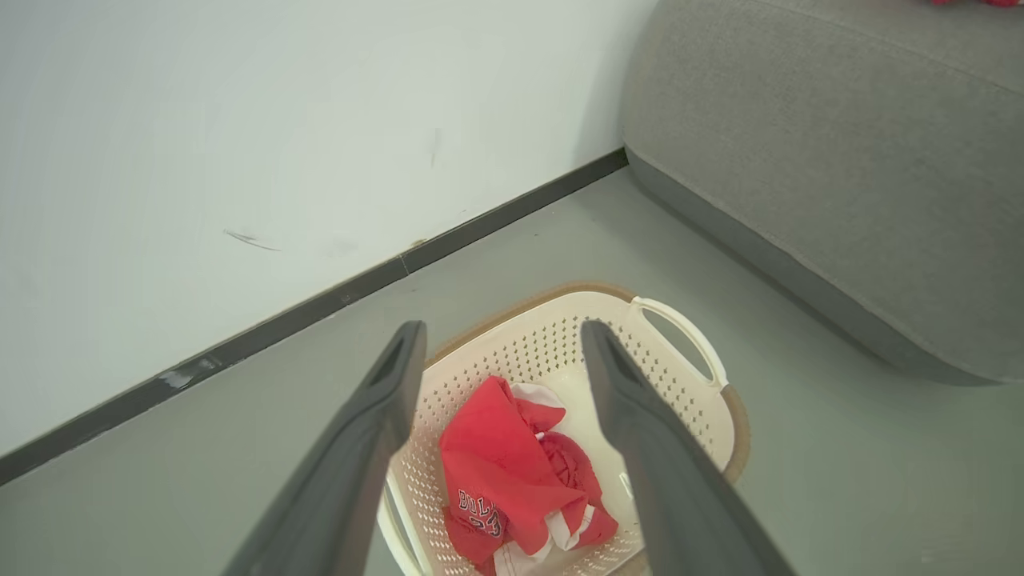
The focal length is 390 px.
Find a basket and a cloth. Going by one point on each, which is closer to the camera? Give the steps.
Basket: at (521, 346), depth ≈ 40.5 cm
Cloth: at (524, 489), depth ≈ 33.7 cm
Depths: 33.7 < 40.5
Answer: cloth
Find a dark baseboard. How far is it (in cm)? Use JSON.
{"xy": [297, 318], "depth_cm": 54.3}
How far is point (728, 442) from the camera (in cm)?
32.7
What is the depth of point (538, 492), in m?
0.339
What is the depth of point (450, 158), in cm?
52.2
